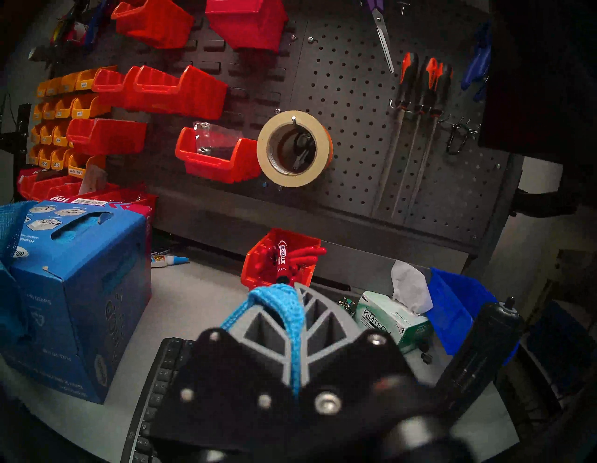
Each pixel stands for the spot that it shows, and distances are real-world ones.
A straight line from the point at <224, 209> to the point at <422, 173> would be 0.413 m long.
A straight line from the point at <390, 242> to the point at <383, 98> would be 0.290 m long.
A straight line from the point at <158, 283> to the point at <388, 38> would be 0.629 m long.
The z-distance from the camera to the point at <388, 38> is 0.311 m.
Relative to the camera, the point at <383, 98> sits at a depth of 0.405 m.
